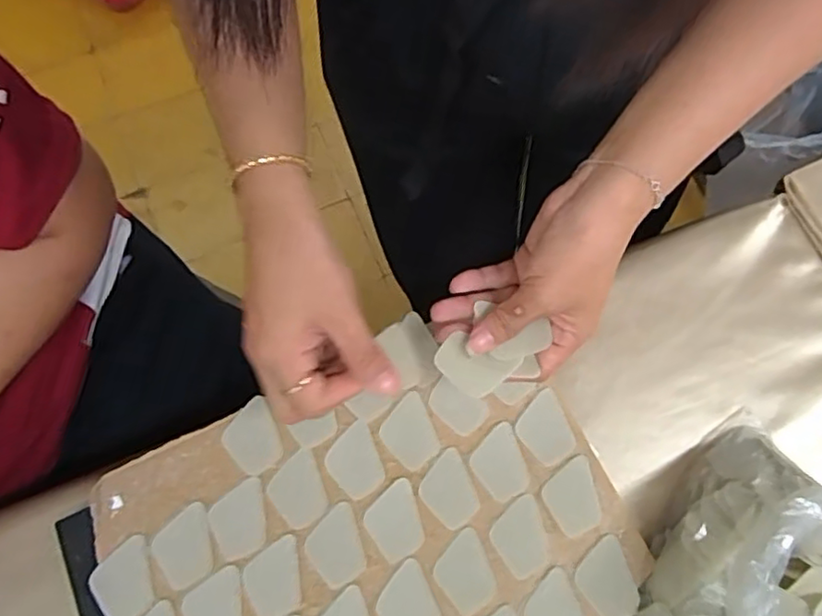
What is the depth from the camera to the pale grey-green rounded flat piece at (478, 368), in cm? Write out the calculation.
Edges: (436, 350), (505, 381)
Real span parallel to the image plane ≈ 4.6 cm
Span in pixels = √((505 - 436)² + (381 - 350)²) = 76 px
Focal length ≈ 620 px
Depth = focal length × real span / span in pixels = 620 × 4.6 / 76 = 37.5 cm
